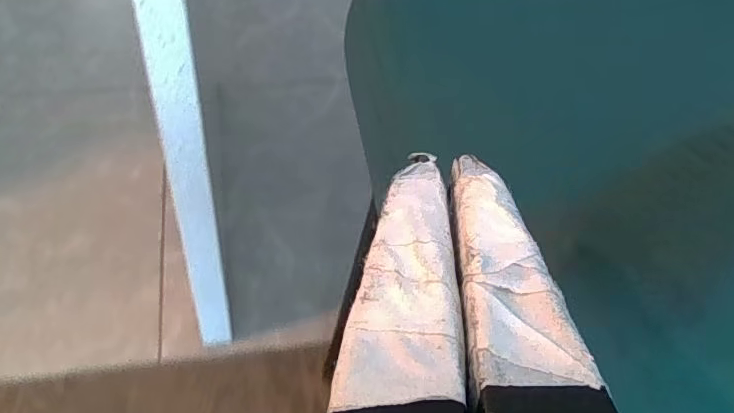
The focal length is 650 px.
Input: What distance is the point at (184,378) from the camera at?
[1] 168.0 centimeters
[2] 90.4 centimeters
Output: 2
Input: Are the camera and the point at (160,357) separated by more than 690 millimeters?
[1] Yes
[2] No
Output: 1
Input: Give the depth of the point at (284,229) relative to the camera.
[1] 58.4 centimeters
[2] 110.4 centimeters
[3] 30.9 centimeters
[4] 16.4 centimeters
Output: 2
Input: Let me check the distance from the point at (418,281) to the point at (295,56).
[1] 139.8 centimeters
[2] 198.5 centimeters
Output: 1
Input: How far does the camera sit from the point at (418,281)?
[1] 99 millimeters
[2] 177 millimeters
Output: 1
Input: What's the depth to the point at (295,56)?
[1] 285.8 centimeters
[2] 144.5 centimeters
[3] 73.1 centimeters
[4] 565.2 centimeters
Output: 2
